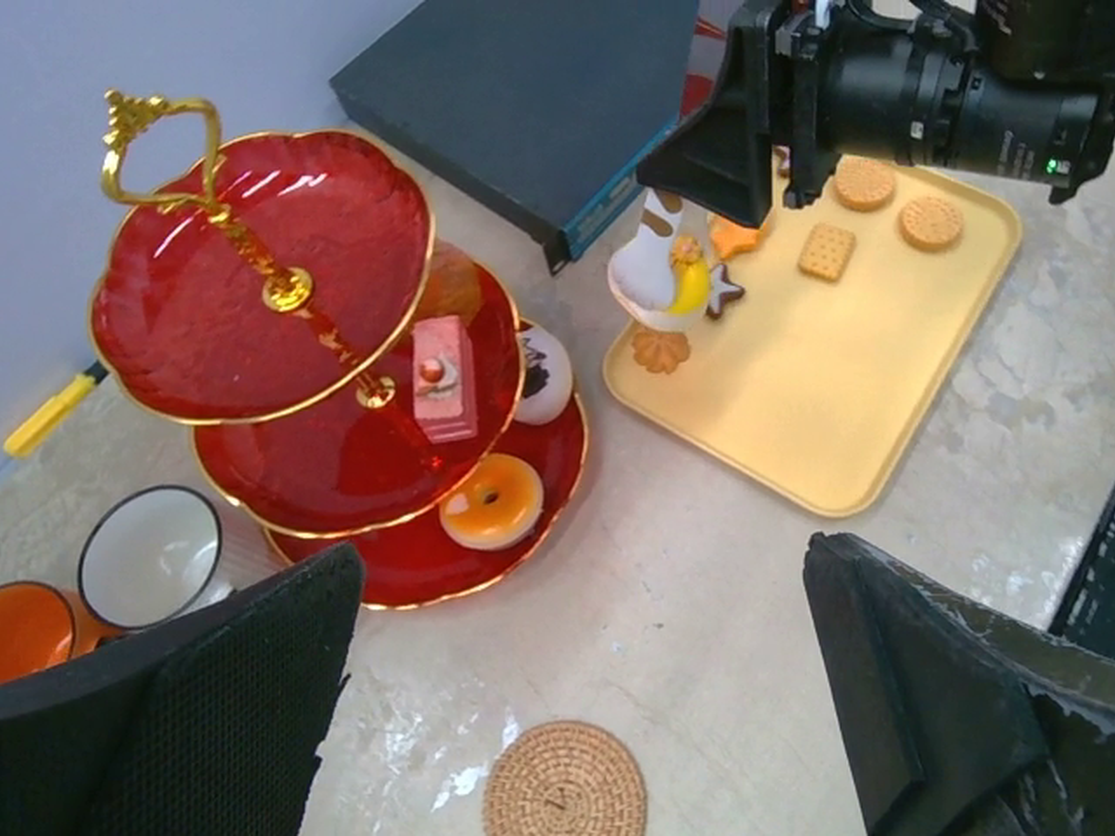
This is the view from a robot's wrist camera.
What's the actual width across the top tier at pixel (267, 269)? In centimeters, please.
14.6 cm
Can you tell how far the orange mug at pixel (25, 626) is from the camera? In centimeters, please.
45.9 cm
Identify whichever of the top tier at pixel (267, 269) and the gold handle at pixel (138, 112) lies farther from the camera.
The top tier
